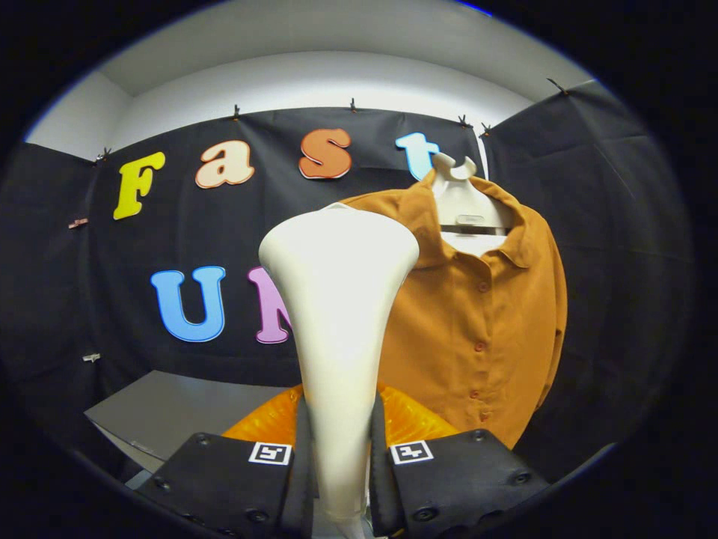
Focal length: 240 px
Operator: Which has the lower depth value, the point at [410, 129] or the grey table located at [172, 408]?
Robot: The grey table located at [172, 408].
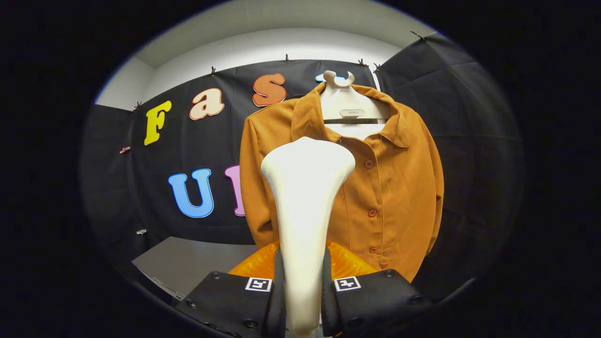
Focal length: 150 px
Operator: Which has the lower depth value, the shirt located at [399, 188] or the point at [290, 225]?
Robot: The point at [290, 225].
